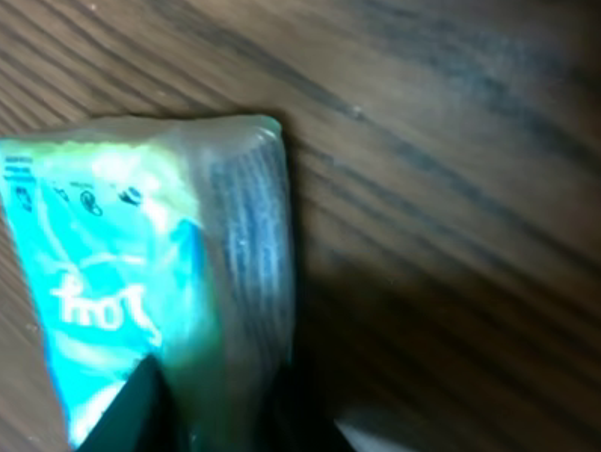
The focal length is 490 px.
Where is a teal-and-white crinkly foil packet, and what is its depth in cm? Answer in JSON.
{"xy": [144, 198], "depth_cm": 6.9}
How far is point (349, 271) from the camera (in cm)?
8.4
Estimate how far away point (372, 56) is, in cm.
7.3
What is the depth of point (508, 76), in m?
0.064
